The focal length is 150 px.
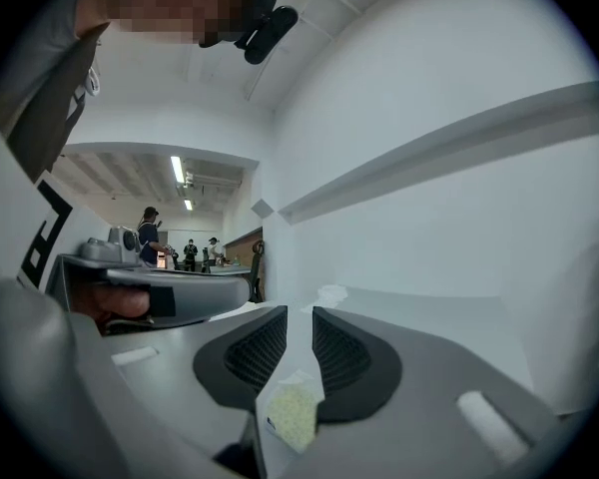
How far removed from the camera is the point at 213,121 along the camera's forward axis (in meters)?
1.370

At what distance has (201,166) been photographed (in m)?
3.190

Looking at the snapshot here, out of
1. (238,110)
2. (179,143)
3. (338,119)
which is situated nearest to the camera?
(338,119)

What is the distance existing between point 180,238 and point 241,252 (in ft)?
10.598

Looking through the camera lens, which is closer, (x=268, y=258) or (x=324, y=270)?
(x=324, y=270)

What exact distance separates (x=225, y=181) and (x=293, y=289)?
3.147 m

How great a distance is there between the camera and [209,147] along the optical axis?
1350mm

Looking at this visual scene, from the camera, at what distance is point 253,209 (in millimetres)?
1857

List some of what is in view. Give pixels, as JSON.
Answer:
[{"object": "pack", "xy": [293, 416]}]

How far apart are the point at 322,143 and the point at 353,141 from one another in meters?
0.308

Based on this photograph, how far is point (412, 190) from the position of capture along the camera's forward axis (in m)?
0.672

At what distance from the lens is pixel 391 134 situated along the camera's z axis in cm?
59.0

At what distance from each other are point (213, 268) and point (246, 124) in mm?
2531

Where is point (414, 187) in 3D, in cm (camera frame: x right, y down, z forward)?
(61.5, -27.6, 66.1)

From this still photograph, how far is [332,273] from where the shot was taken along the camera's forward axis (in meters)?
1.175

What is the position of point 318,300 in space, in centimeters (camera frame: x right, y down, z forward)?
(10.5, 33.5, 78.8)

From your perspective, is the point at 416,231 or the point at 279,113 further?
the point at 279,113

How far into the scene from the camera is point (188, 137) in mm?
1219
